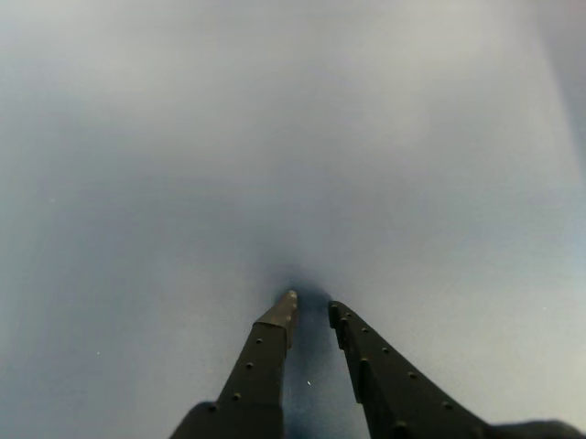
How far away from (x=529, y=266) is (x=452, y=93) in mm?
103

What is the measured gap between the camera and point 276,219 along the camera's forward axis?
0.390 ft

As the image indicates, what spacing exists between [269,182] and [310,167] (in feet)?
0.08

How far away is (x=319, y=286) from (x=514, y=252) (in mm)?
107

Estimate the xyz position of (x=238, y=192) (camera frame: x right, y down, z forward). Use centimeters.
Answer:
(-2.5, -1.4, 11.8)

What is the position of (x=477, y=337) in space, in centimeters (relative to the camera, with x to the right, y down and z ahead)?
(10.3, 6.4, 12.1)

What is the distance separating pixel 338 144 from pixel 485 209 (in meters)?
0.09

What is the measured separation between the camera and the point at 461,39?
0.402ft

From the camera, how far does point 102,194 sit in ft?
0.38

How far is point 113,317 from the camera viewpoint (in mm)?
117

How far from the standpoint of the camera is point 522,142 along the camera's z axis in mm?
122

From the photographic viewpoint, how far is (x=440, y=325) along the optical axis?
121 millimetres

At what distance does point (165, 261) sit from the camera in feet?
0.38

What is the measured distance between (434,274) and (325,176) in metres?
0.08

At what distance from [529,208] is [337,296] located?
0.379 ft

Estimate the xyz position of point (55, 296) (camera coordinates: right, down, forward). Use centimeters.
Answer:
(-12.1, 4.0, 11.6)

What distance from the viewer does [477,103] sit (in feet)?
0.40

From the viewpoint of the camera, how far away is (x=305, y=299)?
0.12 meters
